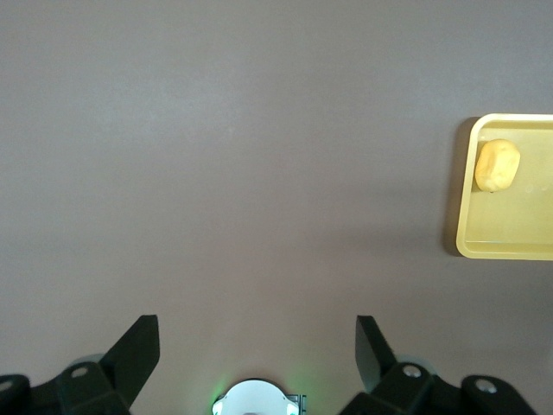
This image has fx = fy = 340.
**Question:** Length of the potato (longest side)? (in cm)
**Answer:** 9.4 centimetres

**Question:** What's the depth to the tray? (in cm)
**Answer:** 62.8 centimetres

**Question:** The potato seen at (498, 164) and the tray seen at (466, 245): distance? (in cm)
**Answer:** 15.8 centimetres

